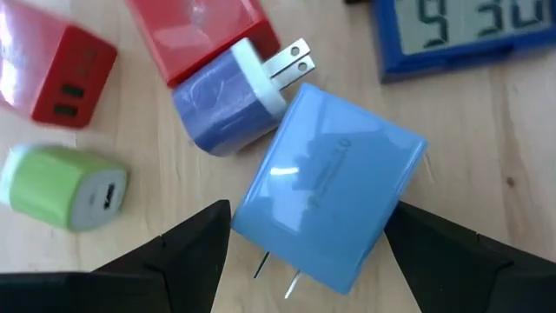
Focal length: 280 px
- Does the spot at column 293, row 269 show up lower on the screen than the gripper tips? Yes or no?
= yes
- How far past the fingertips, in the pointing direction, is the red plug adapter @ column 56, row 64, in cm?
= 2.7
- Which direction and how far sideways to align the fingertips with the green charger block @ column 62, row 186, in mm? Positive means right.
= -97
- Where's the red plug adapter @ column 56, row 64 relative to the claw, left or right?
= left
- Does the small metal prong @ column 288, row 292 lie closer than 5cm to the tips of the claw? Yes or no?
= yes
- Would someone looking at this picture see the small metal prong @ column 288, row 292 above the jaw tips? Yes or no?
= no
